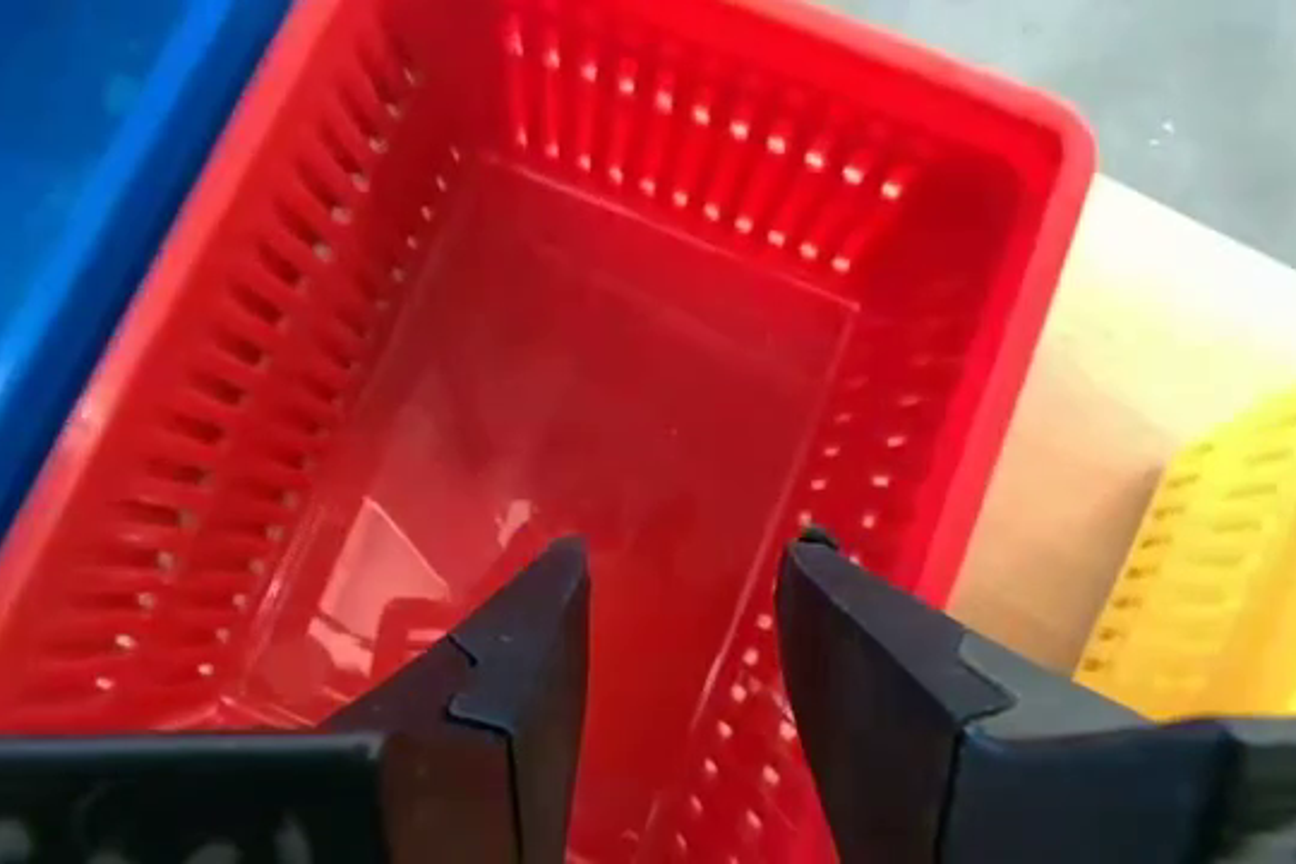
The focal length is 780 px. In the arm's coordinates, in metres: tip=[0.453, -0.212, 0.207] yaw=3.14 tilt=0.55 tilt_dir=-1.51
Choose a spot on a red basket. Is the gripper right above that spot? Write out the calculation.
Red basket: at (603, 277)
Where the gripper would land: (671, 575)
Offset right in the image ≈ -0.017 m
Offset up in the image ≈ 0.075 m
Image right, in the arm's axes = (cos(yaw), sin(yaw)) = (cos(3.14), sin(3.14)) = (-1.000, 0.002)
Image up, in the arm's axes = (-sin(yaw), cos(yaw)) = (-0.002, -1.000)
Move = offset right * image right + offset up * image up = -0.017 * (-1.000, 0.002) + 0.075 * (-0.002, -1.000) = (0.017, -0.075) m
Target = tip + move = (0.453, -0.212) + (0.017, -0.075) = (0.470, -0.287) m
Length of the move = sqrt(0.017^2 + (-0.075)^2) = 0.077 m
Lined up (within 0.02 m)? 0.077 >= 0.02, so no
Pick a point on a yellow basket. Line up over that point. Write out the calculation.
Yellow basket: at (1232, 627)
Where the gripper would land: (671, 575)
Offset right in the image ≈ 0.087 m
Offset up in the image ≈ -0.009 m
Image right, in the arm's axes = (cos(yaw), sin(yaw)) = (cos(3.14), sin(3.14)) = (-1.000, 0.002)
Image up, in the arm's axes = (-sin(yaw), cos(yaw)) = (-0.002, -1.000)
Move = offset right * image right + offset up * image up = 0.087 * (-1.000, 0.002) + (-0.009) * (-0.002, -1.000) = (-0.087, 0.009) m
Target = tip + move = (0.453, -0.212) + (-0.087, 0.009) = (0.366, -0.203) m
Length of the move = sqrt((-0.087)^2 + 0.009^2) = 0.087 m
Lined up before the move (within 0.02 m)? 0.087 >= 0.02, so no
